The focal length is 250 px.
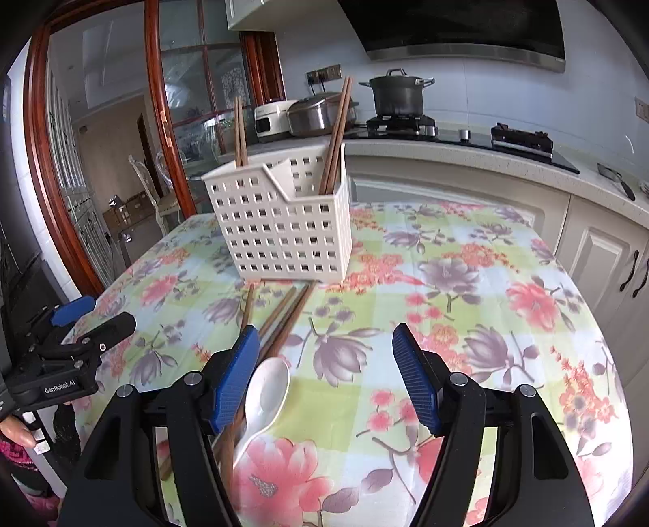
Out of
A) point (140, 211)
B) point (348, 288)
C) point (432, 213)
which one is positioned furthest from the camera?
point (140, 211)

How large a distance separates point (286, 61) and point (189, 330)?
5.653 feet

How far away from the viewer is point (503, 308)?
0.22 meters

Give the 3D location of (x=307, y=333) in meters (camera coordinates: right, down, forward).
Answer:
(-0.018, 0.063, 0.238)

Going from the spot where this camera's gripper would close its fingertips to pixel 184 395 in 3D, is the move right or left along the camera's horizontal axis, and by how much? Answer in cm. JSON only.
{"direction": "left", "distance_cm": 4.6}

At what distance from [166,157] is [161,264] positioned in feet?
3.48

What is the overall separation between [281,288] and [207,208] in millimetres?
1377

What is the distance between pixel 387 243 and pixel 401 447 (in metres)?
0.28

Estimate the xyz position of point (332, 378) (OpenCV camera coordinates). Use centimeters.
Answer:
(0.5, 9.1, 19.3)

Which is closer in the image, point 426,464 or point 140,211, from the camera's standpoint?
point 426,464

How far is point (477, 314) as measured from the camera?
21.9cm

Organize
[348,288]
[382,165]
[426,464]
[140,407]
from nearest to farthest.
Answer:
1. [140,407]
2. [426,464]
3. [348,288]
4. [382,165]

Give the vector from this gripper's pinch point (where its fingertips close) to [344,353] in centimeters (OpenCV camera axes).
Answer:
(1.6, 3.9, 8.3)

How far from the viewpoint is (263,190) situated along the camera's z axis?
0.24 m

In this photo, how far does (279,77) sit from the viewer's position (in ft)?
4.26

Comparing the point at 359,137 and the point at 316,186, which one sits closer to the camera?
the point at 316,186

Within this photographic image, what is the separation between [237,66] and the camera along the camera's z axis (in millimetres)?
1184

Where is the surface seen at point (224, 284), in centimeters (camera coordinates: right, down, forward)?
(-13.9, 2.2, 32.5)

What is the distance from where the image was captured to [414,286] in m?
0.27

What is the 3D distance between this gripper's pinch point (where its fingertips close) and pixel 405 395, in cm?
9.5

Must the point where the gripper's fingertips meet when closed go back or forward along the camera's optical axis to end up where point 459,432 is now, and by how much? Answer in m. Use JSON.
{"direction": "back", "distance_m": 0.080}

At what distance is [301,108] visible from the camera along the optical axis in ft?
3.12

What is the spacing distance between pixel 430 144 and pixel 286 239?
1.649 ft

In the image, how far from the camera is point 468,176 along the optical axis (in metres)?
0.52

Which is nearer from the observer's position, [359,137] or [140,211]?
[359,137]

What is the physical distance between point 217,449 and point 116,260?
356.6 centimetres

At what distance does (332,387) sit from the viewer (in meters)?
0.19
